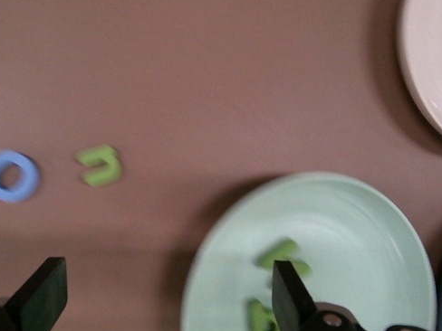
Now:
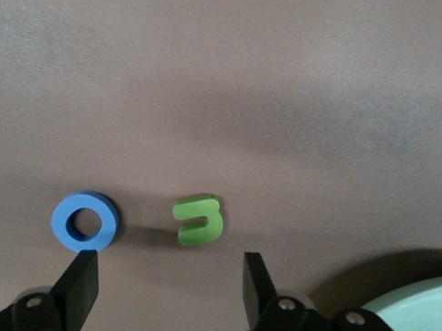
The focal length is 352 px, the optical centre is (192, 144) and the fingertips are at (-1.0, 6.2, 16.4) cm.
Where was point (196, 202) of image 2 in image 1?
[98, 150]
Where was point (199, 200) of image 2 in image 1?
[100, 149]
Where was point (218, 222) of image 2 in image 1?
[117, 165]
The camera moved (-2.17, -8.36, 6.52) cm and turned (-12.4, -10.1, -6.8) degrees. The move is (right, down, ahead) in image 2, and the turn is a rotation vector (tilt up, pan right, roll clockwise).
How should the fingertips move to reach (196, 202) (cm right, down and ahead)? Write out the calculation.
In image 1: (98, 150)
Lens distortion: small
With the camera's turn undone = (98, 150) rotated by (12.4, 10.1, 6.8) degrees = (165, 66)
Disparity in y = 66 − 202 = -136 px
Pixels from centre = 66 − 144 = -78 px
Depth = (focal length × move down − pixels from centre × move ahead) / disparity = (352 × (-8.36) − (-78) × 6.52) / (-136) = (-2942.72 − (-508.56)) / (-136) = -2434.16 / (-136) = 17.9 cm
Right of the camera = (x − centre x) × depth / focal length = (196 − 192) × 17.9 / 352 = 0.2 cm
Down from the camera = (y − centre y) × depth / focal length = (202 − 144) × 17.9 / 352 = 2.9 cm
Offset = (right, down, depth) − fingertips = (0.2, 2.9, 17.9) − (-1.0, 6.2, 16.4) = (1.2, -3.3, 1.5) cm
Between the fingers? no
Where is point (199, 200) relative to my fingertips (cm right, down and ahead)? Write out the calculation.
In image 1: (100, 149)
Lens distortion: small
With the camera's turn undone = (100, 149) rotated by (12.4, 10.1, 6.8) degrees = (167, 66)
Disparity in y = 66 − 200 = -134 px
Pixels from centre = 66 − 144 = -78 px
Depth = (focal length × move down − pixels from centre × move ahead) / disparity = (352 × (-8.36) − (-78) × 6.52) / (-134) = (-2942.72 − (-508.56)) / (-134) = -2434.16 / (-134) = 18.2 cm
Right of the camera = (x − centre x) × depth / focal length = (199 − 192) × 18.2 / 352 = 0.4 cm
Down from the camera = (y − centre y) × depth / focal length = (200 − 144) × 18.2 / 352 = 2.9 cm
Offset = (right, down, depth) − fingertips = (0.4, 2.9, 18.2) − (-1.0, 6.2, 16.4) = (1.4, -3.3, 1.8) cm
Between the fingers? no
